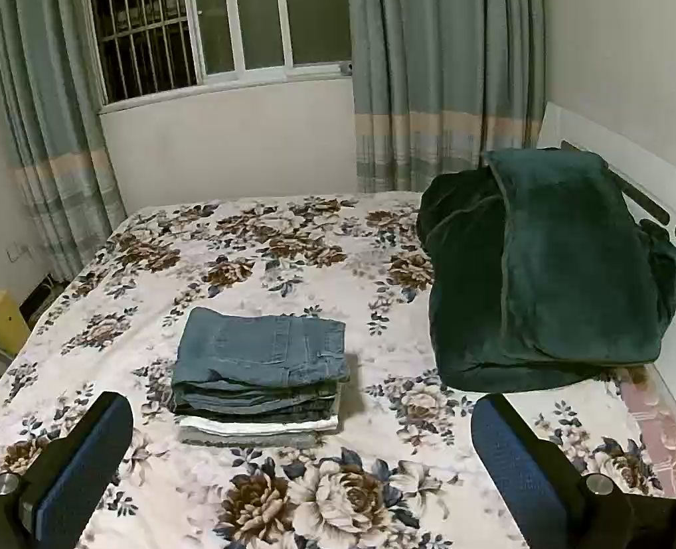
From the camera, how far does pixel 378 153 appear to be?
5.287 feet

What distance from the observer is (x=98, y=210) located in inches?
67.91

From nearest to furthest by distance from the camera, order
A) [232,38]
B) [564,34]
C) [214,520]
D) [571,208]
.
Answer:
[214,520] → [571,208] → [564,34] → [232,38]

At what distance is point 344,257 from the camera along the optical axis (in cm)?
120.8

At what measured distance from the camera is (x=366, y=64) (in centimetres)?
141.1

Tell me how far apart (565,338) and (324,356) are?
0.466m

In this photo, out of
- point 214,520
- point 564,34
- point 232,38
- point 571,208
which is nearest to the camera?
point 214,520

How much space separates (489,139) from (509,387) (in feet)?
3.780

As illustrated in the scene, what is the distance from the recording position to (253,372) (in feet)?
1.996

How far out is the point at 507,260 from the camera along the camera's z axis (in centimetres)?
81.3

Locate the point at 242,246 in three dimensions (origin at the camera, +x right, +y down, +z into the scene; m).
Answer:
(-0.309, -0.091, 1.300)

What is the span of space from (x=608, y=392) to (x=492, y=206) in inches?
20.46

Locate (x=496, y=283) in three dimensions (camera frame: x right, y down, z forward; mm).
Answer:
(332, 17, 808)

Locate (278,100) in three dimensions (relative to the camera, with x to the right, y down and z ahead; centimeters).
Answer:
(-23.6, -72.4, 157.1)

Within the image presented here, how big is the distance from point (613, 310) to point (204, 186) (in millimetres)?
1666

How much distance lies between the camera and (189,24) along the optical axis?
4.886 feet

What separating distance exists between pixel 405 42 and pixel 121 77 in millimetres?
1370

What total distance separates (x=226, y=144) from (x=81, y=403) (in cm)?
126.5

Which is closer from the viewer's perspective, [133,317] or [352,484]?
[352,484]

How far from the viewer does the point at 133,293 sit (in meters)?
1.111

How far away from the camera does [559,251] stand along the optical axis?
758 millimetres

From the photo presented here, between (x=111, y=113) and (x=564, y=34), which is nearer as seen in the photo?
(x=564, y=34)

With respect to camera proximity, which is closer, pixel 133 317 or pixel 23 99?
pixel 133 317
